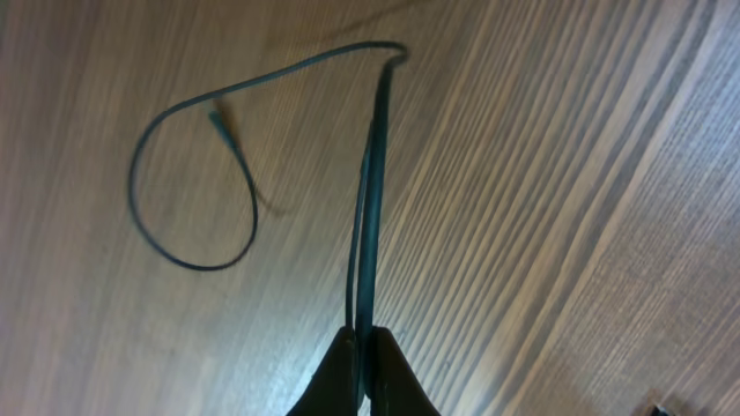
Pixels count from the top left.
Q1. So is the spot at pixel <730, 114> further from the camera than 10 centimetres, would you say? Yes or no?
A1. Yes.

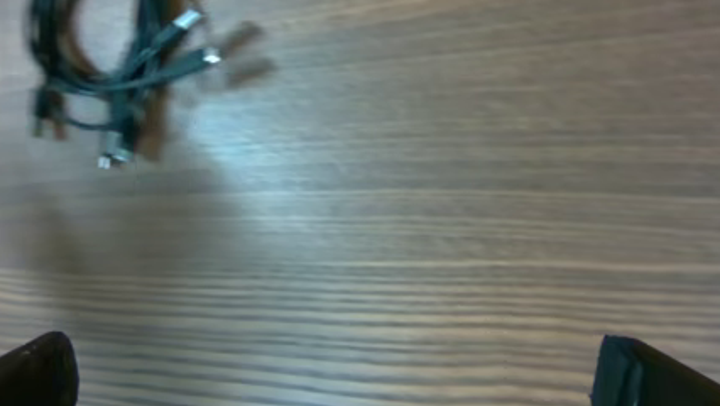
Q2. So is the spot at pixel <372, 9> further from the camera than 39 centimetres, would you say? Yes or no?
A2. No.

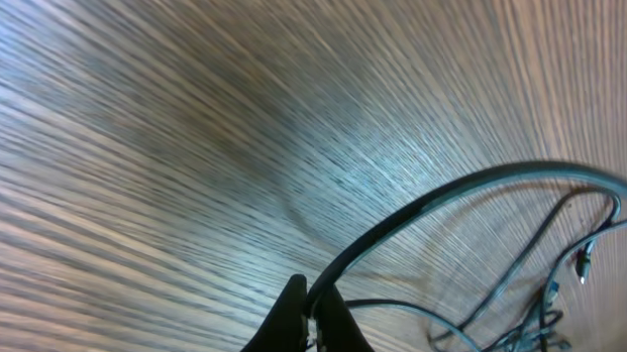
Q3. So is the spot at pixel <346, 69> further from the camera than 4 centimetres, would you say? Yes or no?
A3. Yes.

